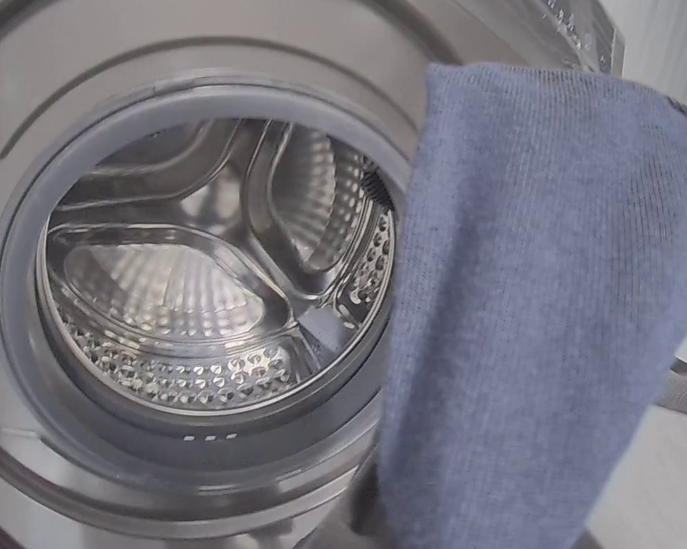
Input: Estimate, in the real 3D scene, the distance from the spot at pixel column 313, row 452 to the spot at pixel column 279, row 488.
A: 5.3 centimetres
B: 2.7 centimetres
C: 1.4 centimetres
D: 10.4 centimetres
Output: A
Input: Please estimate how far the spot at pixel column 279, row 178 lies from the spot at pixel column 209, row 424.
A: 19.9 centimetres
B: 31.8 centimetres
Output: B
Input: Measure how far the spot at pixel column 182, row 72 and the spot at pixel column 334, row 210 are from each other.
A: 27.7 centimetres
B: 42.2 centimetres
C: 64.3 centimetres
D: 97.9 centimetres
Output: B
Input: Is the spot at pixel column 334, row 210 more than 25 centimetres from where the picture was taken?
A: Yes
B: No
Output: A
Input: The spot at pixel column 313, row 452 vs the spot at pixel column 182, row 72, which is nearer the lens?
A: the spot at pixel column 182, row 72
B: the spot at pixel column 313, row 452
Output: A
